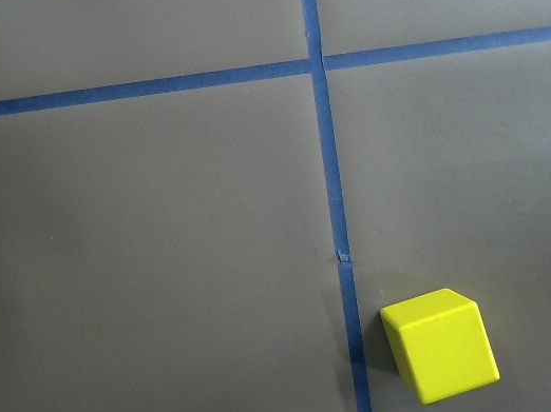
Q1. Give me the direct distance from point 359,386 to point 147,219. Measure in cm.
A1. 18.4

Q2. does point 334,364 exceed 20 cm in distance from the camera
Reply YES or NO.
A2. YES

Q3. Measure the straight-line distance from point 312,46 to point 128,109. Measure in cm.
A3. 13.2

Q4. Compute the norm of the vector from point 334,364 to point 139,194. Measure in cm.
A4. 17.6

